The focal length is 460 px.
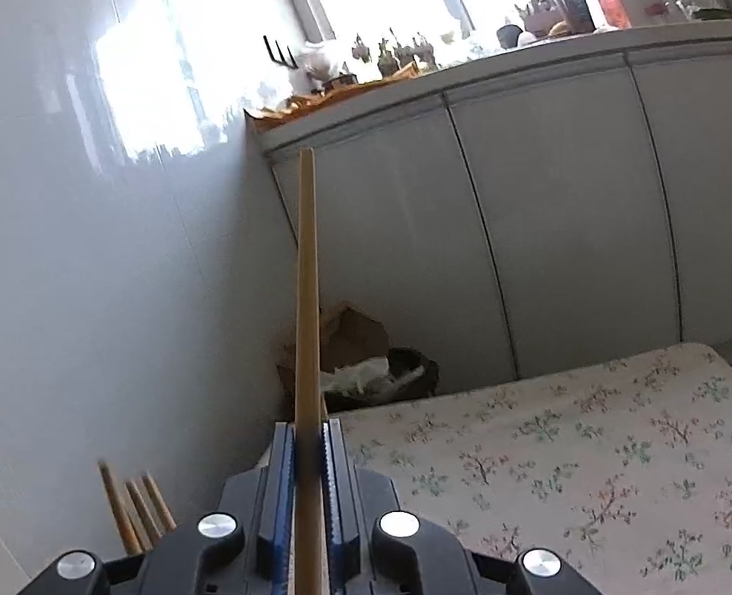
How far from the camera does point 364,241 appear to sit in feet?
3.155

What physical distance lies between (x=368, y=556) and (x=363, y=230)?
35.63 inches

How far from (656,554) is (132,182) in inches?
27.76

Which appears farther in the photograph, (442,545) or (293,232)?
(293,232)

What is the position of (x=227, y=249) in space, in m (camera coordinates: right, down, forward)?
(-0.233, -0.084, 0.751)

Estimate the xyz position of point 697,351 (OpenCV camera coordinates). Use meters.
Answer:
(0.406, 0.057, 0.444)

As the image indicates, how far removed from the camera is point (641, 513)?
0.283 metres

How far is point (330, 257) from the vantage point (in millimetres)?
992

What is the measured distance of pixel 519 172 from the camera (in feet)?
2.759

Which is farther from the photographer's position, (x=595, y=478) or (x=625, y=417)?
(x=625, y=417)

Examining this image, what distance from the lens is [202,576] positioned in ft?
0.190

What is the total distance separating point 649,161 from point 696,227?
173 mm

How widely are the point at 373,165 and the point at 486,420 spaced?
598 millimetres

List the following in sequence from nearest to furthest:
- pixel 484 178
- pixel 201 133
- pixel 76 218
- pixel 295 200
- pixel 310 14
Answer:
pixel 76 218 → pixel 201 133 → pixel 484 178 → pixel 295 200 → pixel 310 14

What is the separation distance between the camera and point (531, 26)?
3.884ft

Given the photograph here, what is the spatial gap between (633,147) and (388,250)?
0.563 meters

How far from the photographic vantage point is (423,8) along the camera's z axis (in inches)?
54.08

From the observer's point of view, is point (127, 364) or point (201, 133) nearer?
point (127, 364)

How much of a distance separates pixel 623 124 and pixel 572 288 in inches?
13.93

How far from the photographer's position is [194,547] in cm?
6.3

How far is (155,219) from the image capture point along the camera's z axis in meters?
0.587

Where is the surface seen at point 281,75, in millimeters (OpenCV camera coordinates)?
(-223, -632, 1169)

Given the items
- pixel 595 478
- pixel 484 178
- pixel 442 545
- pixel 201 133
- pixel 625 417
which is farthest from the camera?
pixel 484 178
